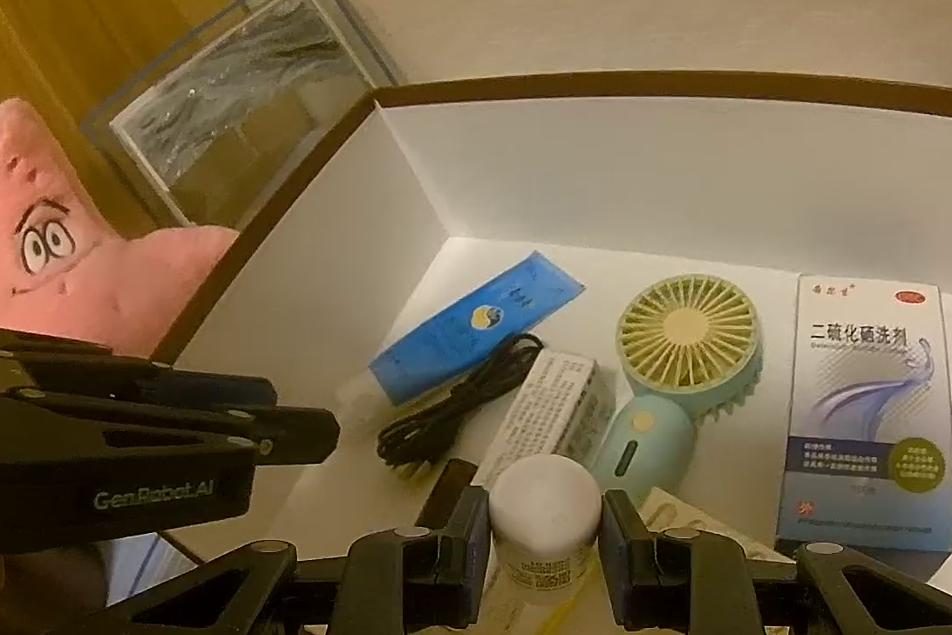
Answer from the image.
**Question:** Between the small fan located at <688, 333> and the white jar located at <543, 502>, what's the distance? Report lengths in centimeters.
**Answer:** Approximately 15.5 centimeters.

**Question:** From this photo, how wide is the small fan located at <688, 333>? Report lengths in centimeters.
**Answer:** Approximately 6.0 centimeters.

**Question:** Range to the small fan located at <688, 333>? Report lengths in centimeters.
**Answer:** Approximately 27.1 centimeters.

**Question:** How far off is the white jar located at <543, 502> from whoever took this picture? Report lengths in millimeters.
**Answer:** Approximately 134 millimeters.

